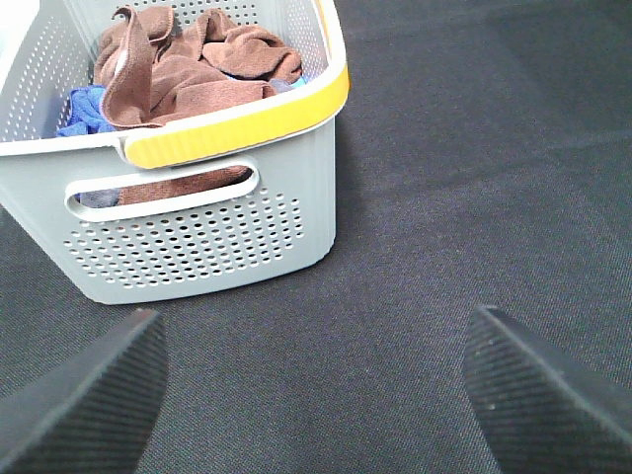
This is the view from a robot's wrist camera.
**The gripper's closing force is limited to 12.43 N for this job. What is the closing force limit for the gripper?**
The closing force limit is 12.43 N.

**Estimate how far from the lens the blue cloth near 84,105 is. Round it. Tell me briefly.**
About 48 cm.

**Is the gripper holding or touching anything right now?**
The gripper doesn't appear to be holding anything.

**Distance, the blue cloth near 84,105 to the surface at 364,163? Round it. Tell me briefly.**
Roughly 29 cm.

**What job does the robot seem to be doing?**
Probably handling cloths from a basket

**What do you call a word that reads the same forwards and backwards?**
It is called a palindrome.

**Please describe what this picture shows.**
A light grey perforated basket with a yellow-edged rim holds brown and blue cloths on a dark fabric-like surface, with two dark, blurry gripper fingers in the foreground.

